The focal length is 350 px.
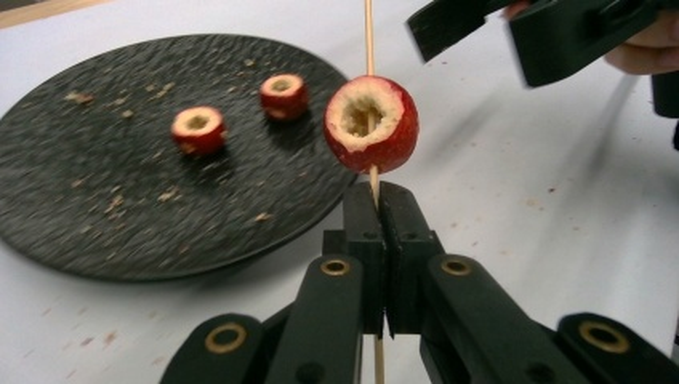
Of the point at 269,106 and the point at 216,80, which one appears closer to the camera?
the point at 269,106

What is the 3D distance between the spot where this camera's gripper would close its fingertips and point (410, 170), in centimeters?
11.5

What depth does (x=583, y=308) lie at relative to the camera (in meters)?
0.167

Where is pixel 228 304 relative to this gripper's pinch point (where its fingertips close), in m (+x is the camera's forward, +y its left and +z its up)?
(0.044, 0.060, -0.044)

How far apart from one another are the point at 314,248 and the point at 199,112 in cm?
10.5

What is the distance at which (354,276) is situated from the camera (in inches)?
2.71

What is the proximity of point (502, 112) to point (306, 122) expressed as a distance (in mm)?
152

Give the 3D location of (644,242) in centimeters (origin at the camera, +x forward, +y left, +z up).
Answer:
(19.4, -17.2, -2.8)

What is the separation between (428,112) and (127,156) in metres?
0.202

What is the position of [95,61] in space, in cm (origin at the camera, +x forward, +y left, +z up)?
(23.7, 16.8, 9.0)

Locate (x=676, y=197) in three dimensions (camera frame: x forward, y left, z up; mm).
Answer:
(218, -212, -3)

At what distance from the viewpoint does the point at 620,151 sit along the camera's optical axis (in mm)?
244

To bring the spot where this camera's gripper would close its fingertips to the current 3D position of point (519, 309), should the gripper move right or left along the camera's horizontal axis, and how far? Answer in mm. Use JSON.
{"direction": "right", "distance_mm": 21}

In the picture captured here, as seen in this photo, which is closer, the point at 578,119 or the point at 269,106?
the point at 269,106

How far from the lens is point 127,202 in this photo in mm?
176

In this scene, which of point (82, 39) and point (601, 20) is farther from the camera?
point (82, 39)

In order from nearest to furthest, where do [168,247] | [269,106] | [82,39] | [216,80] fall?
1. [168,247]
2. [269,106]
3. [216,80]
4. [82,39]

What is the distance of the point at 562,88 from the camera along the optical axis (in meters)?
0.292

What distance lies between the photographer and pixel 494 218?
0.199 metres

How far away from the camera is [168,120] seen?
22.2cm

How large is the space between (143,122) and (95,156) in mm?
36

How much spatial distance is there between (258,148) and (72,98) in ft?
0.404

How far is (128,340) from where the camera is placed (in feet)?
0.476

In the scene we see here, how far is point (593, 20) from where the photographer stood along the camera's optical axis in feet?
0.328

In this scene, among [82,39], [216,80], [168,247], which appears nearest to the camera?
[168,247]

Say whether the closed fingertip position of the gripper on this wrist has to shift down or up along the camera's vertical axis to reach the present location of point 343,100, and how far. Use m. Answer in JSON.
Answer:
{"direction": "up", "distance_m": 0.033}

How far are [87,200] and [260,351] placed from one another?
16.4cm
